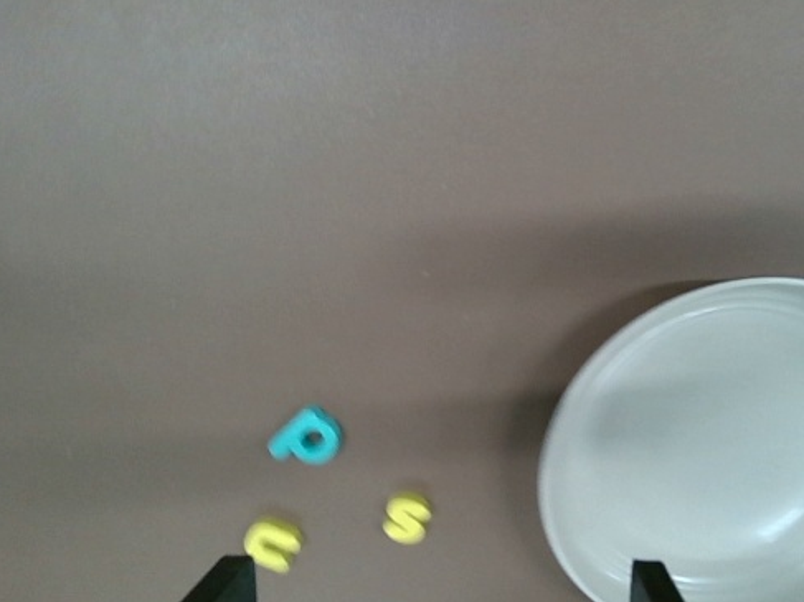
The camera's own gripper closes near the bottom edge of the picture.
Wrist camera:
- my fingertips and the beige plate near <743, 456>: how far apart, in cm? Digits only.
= 21.5
